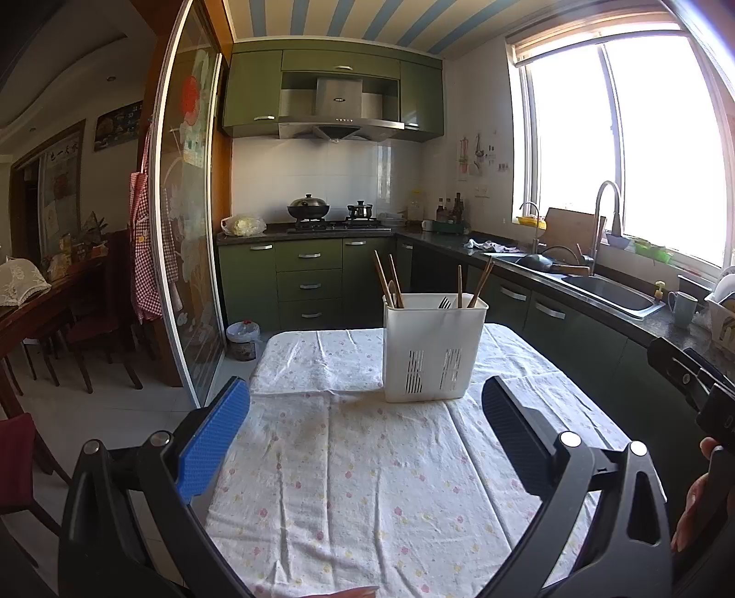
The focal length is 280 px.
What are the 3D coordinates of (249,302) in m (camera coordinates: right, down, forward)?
(-0.832, 0.011, 1.927)

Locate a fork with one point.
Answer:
[444,302]

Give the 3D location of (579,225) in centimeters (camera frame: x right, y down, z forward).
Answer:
(107.7, -38.0, 108.3)

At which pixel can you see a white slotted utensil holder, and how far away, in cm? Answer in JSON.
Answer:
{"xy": [432, 347], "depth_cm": 38.3}

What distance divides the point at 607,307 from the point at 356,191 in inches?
86.78

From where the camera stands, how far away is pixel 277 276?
191.9 cm

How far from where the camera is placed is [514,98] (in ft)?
4.29

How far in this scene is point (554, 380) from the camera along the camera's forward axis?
442 millimetres

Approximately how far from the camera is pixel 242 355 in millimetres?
1792

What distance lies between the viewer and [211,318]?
1616mm

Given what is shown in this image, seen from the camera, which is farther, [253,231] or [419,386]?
[253,231]

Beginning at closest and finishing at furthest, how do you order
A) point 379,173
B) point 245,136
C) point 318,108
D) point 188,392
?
1. point 188,392
2. point 318,108
3. point 245,136
4. point 379,173

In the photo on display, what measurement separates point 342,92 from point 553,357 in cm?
223.7

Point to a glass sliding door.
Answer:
(183, 230)

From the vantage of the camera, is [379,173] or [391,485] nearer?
[391,485]

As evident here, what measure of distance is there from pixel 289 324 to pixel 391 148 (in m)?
1.80

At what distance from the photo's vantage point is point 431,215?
2385mm

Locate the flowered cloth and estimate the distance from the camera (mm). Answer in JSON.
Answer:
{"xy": [367, 483], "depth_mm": 277}

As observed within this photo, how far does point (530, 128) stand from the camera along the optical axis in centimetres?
135.7

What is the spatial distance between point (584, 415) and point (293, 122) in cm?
213.6

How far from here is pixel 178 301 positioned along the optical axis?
42.69 inches
